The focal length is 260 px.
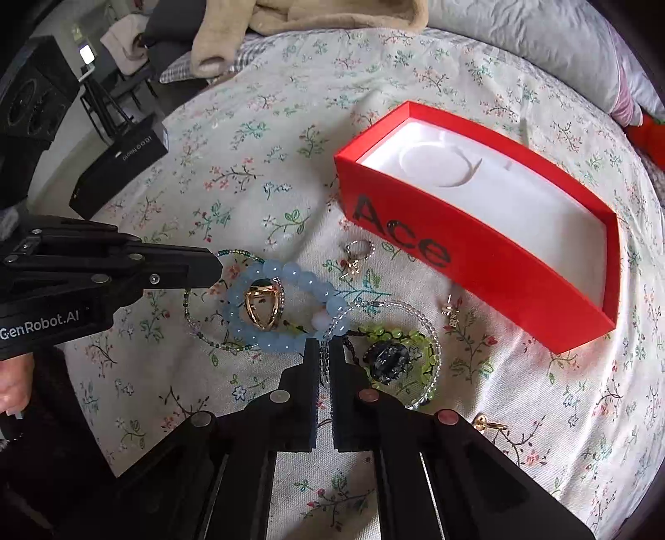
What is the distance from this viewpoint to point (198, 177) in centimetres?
22.3

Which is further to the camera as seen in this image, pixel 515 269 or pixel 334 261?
pixel 334 261

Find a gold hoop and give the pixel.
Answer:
(486, 424)

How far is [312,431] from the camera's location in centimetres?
6.8

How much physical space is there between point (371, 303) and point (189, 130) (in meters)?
0.36

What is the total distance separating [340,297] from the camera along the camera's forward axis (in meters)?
0.15

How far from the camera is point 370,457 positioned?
112 mm

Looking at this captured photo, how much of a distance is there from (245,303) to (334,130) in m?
0.18

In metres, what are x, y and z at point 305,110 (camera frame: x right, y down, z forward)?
(-0.023, -0.196, 0.246)

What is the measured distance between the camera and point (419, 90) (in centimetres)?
26.9

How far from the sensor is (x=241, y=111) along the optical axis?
0.27 metres

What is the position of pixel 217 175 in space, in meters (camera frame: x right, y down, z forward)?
(-0.104, -0.102, 0.217)

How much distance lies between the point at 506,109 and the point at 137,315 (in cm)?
48.1

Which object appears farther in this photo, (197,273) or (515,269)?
(197,273)

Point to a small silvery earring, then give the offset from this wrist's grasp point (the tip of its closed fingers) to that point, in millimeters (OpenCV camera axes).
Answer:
[451, 312], offset (76, -17, 12)

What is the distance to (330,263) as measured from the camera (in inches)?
6.52

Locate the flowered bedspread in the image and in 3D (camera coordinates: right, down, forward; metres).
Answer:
[258, 137], at (-0.072, -0.153, 0.236)

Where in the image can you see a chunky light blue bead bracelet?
(291, 274)

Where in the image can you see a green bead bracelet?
(399, 337)

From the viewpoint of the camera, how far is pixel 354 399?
7.8 centimetres

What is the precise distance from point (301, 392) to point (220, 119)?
1.152 feet

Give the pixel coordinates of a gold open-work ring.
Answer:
(262, 308)

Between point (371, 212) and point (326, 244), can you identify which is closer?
point (371, 212)
